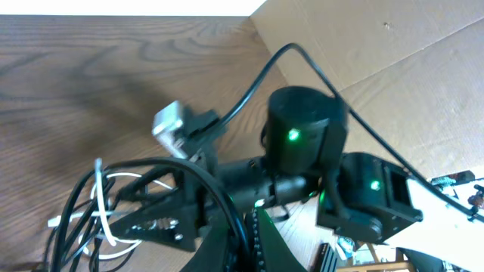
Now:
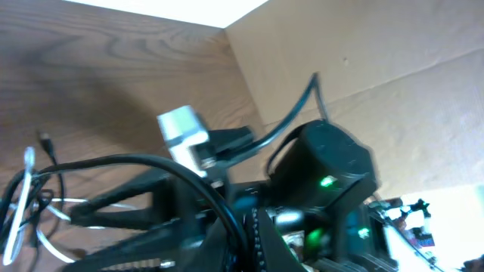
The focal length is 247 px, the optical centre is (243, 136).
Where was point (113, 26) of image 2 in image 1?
[142, 32]
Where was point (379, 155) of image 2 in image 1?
[438, 124]
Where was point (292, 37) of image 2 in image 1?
[322, 11]
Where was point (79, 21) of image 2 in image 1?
[112, 32]
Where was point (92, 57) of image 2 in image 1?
[128, 64]
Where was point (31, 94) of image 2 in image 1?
[80, 106]
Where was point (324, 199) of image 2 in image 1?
moved
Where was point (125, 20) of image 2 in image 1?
[152, 23]
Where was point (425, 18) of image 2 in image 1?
out of view
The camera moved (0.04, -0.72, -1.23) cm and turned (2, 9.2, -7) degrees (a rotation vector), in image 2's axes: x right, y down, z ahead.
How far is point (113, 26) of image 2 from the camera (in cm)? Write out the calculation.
Match in image 1: (142, 32)
Lens distortion: small
With the camera's turn undone = (142, 32) rotated by (-2, -9.2, 7) degrees = (109, 20)
Parallax in y = 20 - 26 = -6 px, too small to triangulate
Depth ≈ 49.6 cm
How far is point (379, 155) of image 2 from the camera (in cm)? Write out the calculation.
Match in image 1: (438, 124)
Lens distortion: small
With the camera's turn undone = (438, 124) rotated by (-2, -9.2, 7) degrees = (380, 153)
Parallax in y = 153 - 155 = -2 px, too small to triangulate
Depth ≈ 84.7 cm
